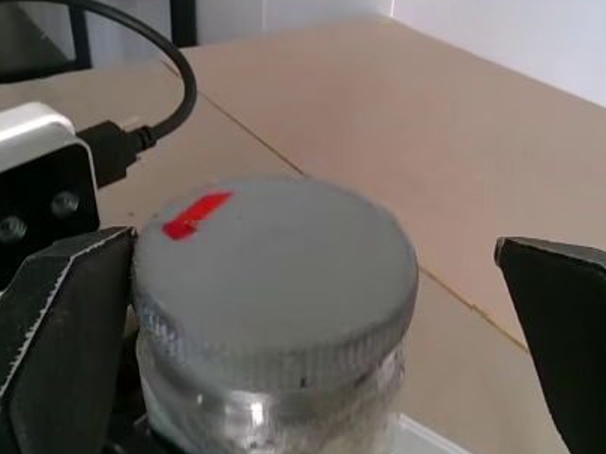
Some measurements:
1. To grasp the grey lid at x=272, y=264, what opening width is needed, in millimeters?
43 mm
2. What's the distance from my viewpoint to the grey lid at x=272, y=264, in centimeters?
9.4 cm
